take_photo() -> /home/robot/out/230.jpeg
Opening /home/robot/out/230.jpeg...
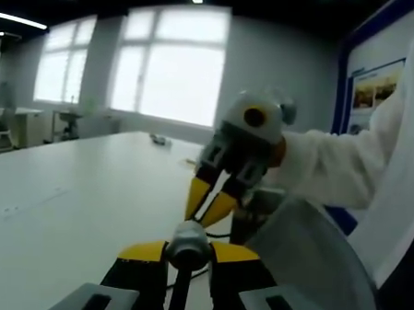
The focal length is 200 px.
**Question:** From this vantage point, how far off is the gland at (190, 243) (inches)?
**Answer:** About 3.4 inches.

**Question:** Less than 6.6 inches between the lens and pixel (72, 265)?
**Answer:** No.

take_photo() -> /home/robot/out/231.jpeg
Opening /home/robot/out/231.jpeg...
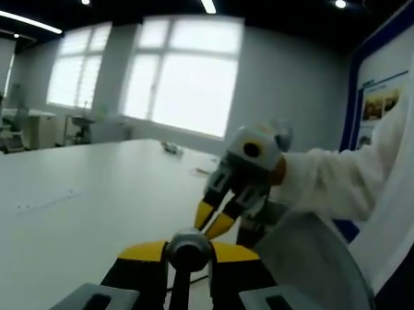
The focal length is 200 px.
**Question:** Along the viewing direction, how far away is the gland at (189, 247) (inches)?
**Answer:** About 3.4 inches.

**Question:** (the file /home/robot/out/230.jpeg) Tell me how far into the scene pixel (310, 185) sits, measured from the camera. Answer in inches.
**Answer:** About 12.3 inches.

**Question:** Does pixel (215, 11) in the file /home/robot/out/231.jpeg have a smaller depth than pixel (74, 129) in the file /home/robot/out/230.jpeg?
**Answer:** Yes.

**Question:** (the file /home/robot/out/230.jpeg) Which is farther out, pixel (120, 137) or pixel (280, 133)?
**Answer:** Pixel (120, 137).

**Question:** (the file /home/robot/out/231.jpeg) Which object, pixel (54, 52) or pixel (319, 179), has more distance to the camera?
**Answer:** Pixel (54, 52).

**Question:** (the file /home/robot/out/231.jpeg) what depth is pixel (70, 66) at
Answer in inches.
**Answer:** About 115.7 inches.

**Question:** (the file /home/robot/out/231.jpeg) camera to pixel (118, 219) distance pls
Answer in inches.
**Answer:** About 21.2 inches.

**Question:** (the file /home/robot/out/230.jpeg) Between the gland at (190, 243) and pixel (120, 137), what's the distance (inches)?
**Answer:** About 69.1 inches.

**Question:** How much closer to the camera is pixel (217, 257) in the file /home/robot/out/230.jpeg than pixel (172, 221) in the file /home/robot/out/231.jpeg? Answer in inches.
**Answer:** 21.2 inches.

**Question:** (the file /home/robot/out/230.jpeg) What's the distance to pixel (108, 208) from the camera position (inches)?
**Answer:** About 21.8 inches.

